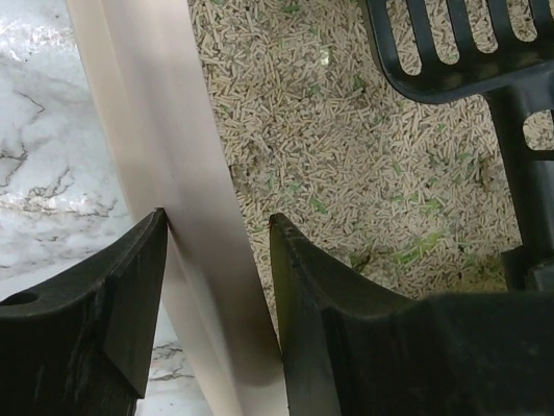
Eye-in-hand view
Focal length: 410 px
With respect to the fingers, the handle @ (536,171) is located on the right.
With respect to the fingers, the black slotted scoop @ (515,76) is located on the right.
